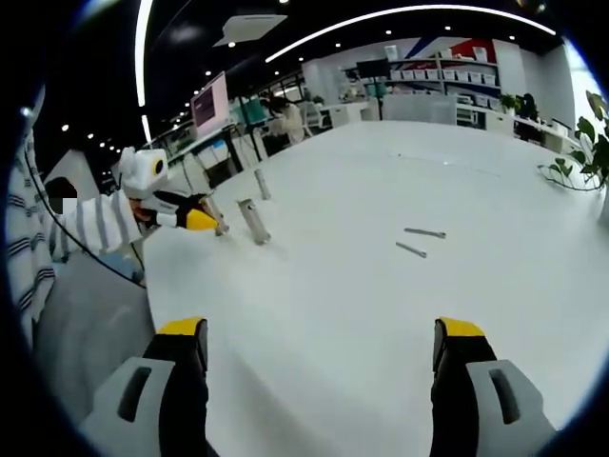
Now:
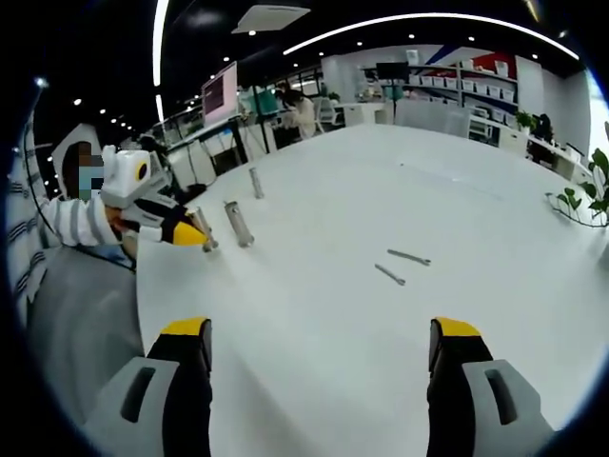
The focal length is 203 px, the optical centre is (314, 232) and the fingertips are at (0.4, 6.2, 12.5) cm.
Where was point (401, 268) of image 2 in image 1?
[420, 242]
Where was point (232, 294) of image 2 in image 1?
[250, 291]
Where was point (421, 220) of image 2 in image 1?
[428, 200]
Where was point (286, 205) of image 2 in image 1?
[296, 201]
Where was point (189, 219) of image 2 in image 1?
[201, 206]
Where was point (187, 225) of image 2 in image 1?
[199, 211]
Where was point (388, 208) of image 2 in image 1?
[395, 193]
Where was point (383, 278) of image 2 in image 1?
[404, 254]
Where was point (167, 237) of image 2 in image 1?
[182, 223]
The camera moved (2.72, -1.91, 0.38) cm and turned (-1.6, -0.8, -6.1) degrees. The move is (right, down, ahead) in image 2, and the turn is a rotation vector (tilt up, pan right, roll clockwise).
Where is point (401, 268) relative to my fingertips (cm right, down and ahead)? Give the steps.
Match in image 1: (420, 242)
Lens distortion: too large to triangulate
Estimated depth ≈ 20.2 cm
Right of the camera ≈ 9.4 cm
Down from the camera ≈ 3.8 cm
From the fingertips = (right, down, depth) − fingertips = (9.4, 3.8, 20.2) − (0.4, 6.2, 12.5) = (9.0, -2.4, 7.7) cm
Would closing now pinch that exact spot? no
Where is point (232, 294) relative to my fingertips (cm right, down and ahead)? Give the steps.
Match in image 1: (250, 291)
Lens distortion: too large to triangulate
Estimated depth ≈ 20.9 cm
Right of the camera ≈ -9.3 cm
Down from the camera ≈ 7.1 cm
From the fingertips = (right, down, depth) − fingertips = (-9.3, 7.1, 20.9) − (0.4, 6.2, 12.5) = (-9.7, 0.9, 8.4) cm
Would closing now pinch that exact spot? no
